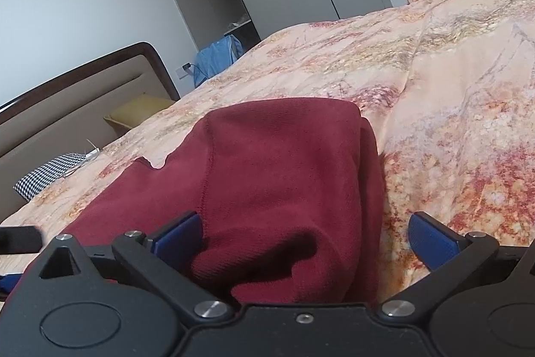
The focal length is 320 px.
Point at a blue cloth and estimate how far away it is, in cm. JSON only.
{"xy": [224, 52], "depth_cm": 276.1}
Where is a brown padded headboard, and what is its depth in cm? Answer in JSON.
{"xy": [51, 122], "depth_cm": 140.9}
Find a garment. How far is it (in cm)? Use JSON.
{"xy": [281, 180], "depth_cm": 15.0}
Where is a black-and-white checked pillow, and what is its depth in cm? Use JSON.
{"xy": [36, 180], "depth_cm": 106.2}
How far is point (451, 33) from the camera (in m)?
0.388
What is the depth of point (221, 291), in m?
0.111
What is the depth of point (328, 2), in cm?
273.7
